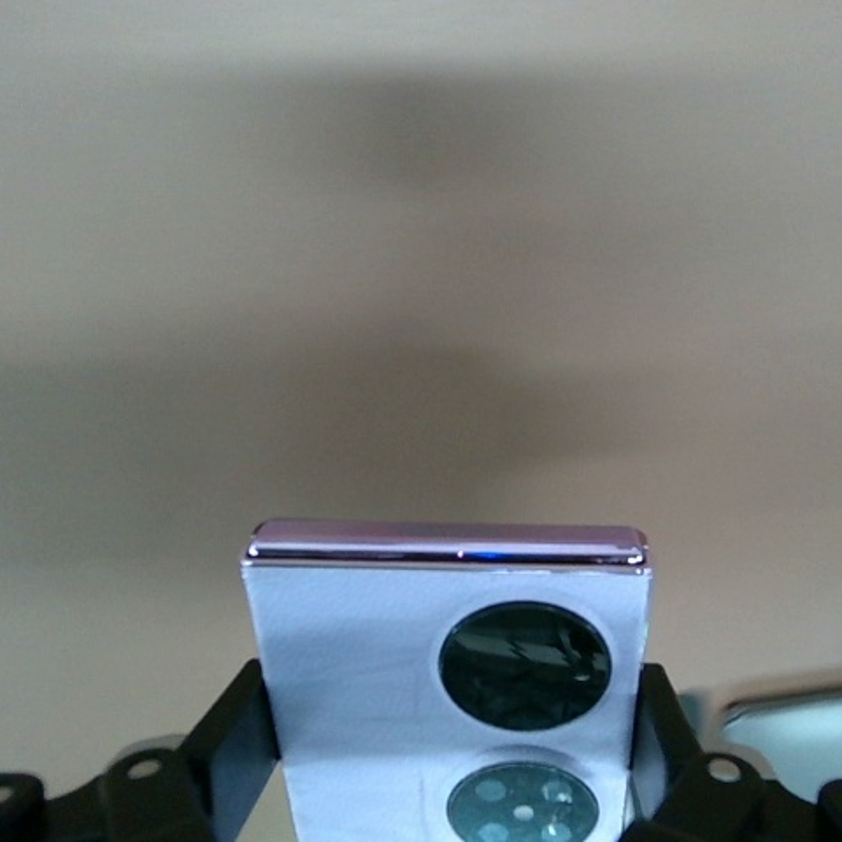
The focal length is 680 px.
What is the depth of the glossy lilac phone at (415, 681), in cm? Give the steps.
True span ≈ 7.4 cm
Edges: (267, 681), (637, 681)
Span in the image = 637 − 267 = 370 px
Distance from the camera = focal length × true span ÷ span in the image = 680 × 7.4 ÷ 370 = 13.6 cm
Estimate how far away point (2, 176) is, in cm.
21.4
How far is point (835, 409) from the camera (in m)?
0.301
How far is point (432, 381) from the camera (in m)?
0.270
